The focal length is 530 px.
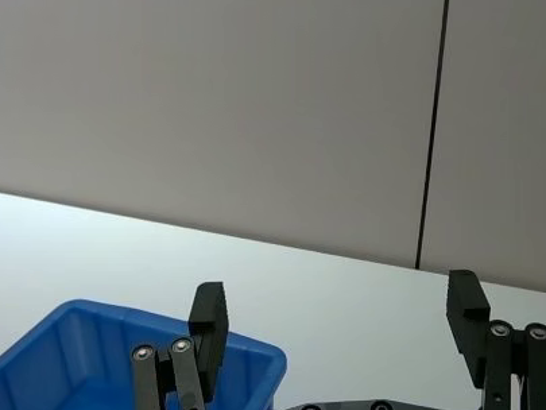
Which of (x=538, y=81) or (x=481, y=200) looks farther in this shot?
(x=481, y=200)

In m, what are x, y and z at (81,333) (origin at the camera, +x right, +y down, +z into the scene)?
(-0.142, 0.095, 0.420)

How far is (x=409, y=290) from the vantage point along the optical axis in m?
0.534

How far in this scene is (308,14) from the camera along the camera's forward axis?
494 mm

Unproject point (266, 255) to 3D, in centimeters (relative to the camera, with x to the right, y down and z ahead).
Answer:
(-0.6, 5.5, 59.7)

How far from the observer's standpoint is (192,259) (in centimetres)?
59.3

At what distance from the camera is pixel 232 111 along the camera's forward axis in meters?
0.570

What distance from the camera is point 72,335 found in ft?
1.369

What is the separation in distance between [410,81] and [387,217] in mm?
149

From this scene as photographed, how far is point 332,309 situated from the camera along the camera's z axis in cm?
51.4

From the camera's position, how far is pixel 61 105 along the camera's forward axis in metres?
0.647

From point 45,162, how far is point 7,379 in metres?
0.386

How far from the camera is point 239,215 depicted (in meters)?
0.628

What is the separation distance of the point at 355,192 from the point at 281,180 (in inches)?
3.29

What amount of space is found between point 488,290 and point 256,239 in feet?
0.862

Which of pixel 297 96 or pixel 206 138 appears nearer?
pixel 297 96

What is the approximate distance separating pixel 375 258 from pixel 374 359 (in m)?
0.152

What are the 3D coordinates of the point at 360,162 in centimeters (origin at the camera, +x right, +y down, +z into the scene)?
(9.1, -4.4, 54.2)

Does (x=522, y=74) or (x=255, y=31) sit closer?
(x=522, y=74)

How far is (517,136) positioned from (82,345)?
40.9cm

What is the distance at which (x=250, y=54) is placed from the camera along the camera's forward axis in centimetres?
53.4

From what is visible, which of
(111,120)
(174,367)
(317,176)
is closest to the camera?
(174,367)

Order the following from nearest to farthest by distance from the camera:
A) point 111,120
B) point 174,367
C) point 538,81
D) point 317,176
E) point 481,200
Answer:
point 174,367 → point 538,81 → point 481,200 → point 317,176 → point 111,120
